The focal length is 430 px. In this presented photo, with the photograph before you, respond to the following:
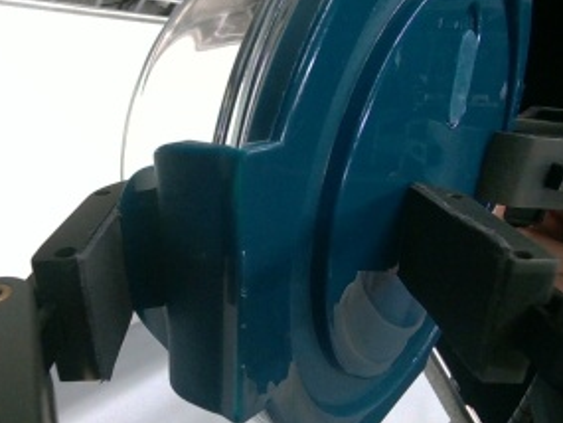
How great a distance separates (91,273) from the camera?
2.79 inches

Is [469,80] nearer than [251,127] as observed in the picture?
No

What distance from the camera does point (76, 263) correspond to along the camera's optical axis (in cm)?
6.8

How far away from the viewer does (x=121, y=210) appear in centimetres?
8.6

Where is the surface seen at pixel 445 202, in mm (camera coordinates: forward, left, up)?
(95, -35, 2)

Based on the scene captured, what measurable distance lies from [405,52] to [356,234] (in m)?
0.039

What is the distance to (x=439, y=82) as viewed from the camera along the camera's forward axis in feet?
0.349

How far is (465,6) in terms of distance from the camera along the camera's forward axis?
107 millimetres

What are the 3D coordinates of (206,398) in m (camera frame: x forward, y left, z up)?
(0.083, 0.015, -0.037)

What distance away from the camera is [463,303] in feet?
0.287

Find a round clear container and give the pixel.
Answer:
[174,93]

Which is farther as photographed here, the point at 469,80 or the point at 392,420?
the point at 392,420

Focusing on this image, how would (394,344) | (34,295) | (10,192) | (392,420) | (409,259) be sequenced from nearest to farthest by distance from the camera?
1. (34,295)
2. (409,259)
3. (394,344)
4. (10,192)
5. (392,420)

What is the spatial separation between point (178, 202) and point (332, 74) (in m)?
0.036

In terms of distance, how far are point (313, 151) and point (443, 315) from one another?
4.7 centimetres

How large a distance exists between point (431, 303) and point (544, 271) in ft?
0.089

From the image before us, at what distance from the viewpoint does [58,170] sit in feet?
1.213

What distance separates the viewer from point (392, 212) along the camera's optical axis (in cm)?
10.4
